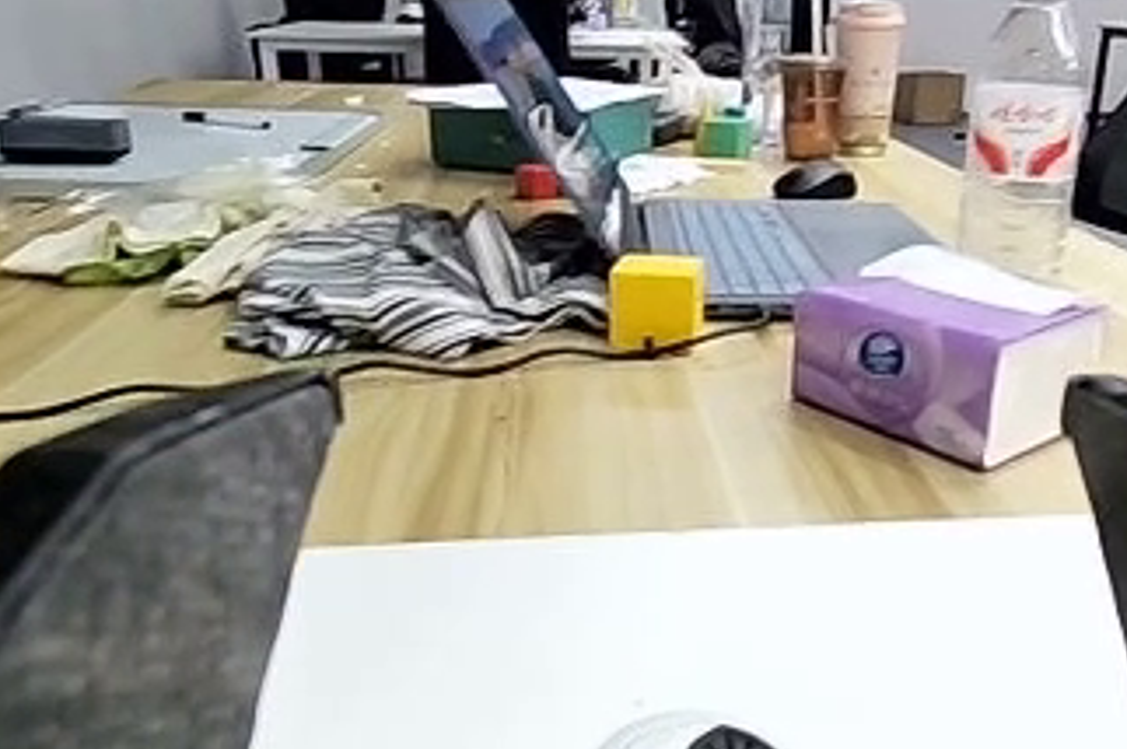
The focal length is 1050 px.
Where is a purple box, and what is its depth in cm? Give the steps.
Position in the image: (946, 376)
Endpoints: (933, 451), (953, 298)
Span in the image = √((953 - 933)² + (451 - 298)²) = 154 px
Actual span ≈ 6.9 cm
Depth = focal length · actual span / span in the image = 1050 · 6.9 / 154 = 47.0 cm
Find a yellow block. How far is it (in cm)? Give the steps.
Position in the image: (652, 288)
Endpoints: (610, 302), (701, 302)
Span in the image = 701 - 610 = 91 px
Actual span ≈ 5.0 cm
Depth = focal length · actual span / span in the image = 1050 · 5.0 / 91 = 57.7 cm
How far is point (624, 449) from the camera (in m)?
0.460
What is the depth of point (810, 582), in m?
0.341
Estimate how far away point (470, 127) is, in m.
0.986
